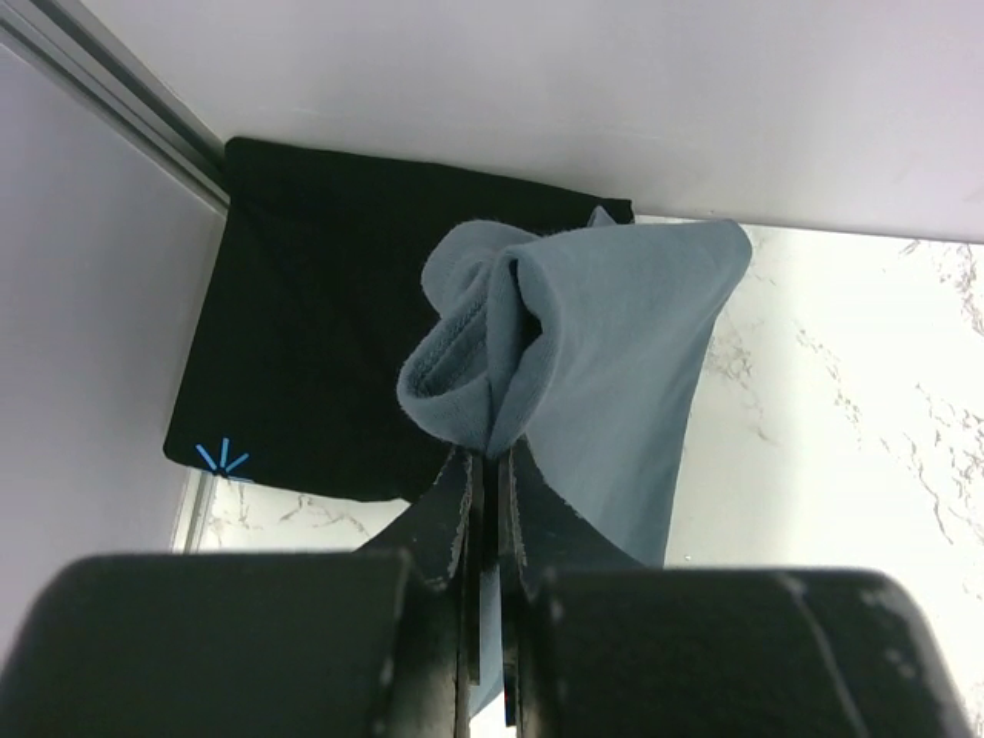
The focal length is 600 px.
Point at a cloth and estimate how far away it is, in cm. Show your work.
Pixel: (315, 311)
Endpoints: (365, 500), (430, 165)
Size in pixels = sqrt((430 - 365)**2 + (500 - 165)**2) = 341 px
Real size ~ 22.4 cm
Distance = focal length * real size / size in pixels = 600 * 22.4 / 341 = 39.4 cm
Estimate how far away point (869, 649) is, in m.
0.03
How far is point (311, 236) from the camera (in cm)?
41.2
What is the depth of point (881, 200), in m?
0.36
